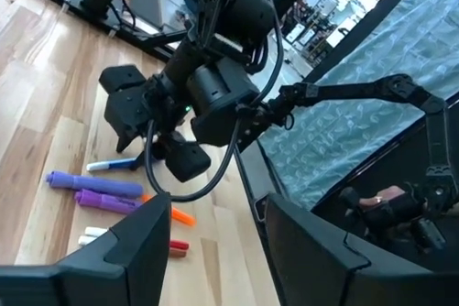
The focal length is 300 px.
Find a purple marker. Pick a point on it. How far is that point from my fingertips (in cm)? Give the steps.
Where the fingertips would meet: at (224, 209), depth ~ 11.0 cm
Purple marker: at (60, 179), depth ~ 34.3 cm
Ahead = object depth - fingertip depth = 34.3 - 11.0 = 23.3 cm
Right of the fingertips ~ -16.9 cm
Down from the fingertips ~ 0.6 cm
Total distance = sqrt(ahead**2 + right**2 + down**2) = sqrt(23.3**2 + (-16.9)**2 + 0.6**2) = 28.8 cm
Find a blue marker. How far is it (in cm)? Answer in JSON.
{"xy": [114, 164], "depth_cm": 41.2}
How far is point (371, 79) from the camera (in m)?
2.201
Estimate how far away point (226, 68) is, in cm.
30.6
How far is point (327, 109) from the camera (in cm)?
241.2
